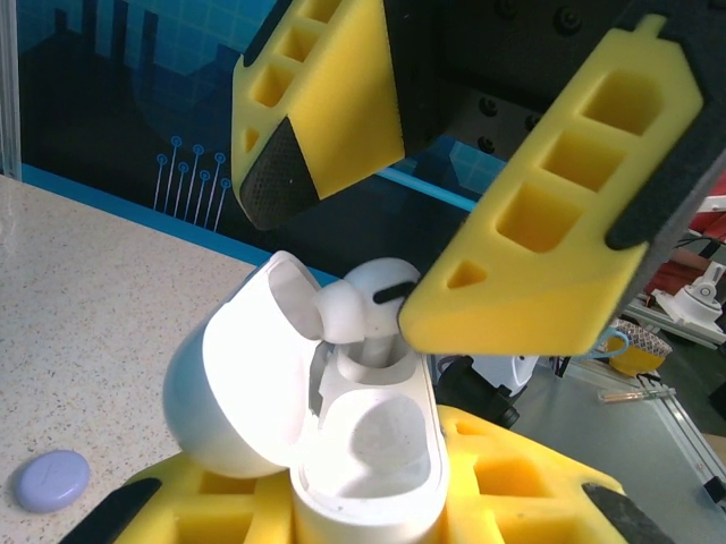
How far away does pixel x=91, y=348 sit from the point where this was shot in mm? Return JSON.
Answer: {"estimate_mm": 490}
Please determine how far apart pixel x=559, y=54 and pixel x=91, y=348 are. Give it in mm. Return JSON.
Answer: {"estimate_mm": 538}
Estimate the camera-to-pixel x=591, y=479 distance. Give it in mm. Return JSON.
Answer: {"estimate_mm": 67}
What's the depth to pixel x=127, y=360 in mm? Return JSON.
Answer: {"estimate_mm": 495}
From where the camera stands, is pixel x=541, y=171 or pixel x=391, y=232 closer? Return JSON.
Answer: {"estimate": "pixel x=541, y=171"}
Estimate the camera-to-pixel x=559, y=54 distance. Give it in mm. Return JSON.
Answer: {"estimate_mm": 108}
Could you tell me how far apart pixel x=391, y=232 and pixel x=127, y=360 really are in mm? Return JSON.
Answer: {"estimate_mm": 444}
